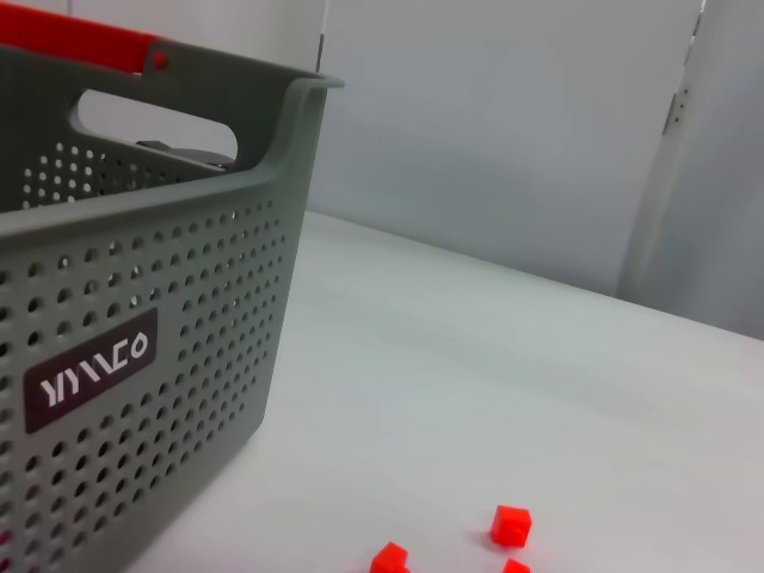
Left or right: which way does the grey-green perforated plastic storage bin at <147, 259> travel to reach the small red block at <510, 528> in this shot?
right

Which way, closer to the camera or farther from it, must the grey-green perforated plastic storage bin at <147, 259> be carried to arrive at the small red block at <510, 528>?
farther

Within the camera frame, is the grey-green perforated plastic storage bin at <147, 259> situated up or down from the small red block at <510, 528>?
up

The small red block at <510, 528> narrower than 0.03 metres? (yes/no)
yes

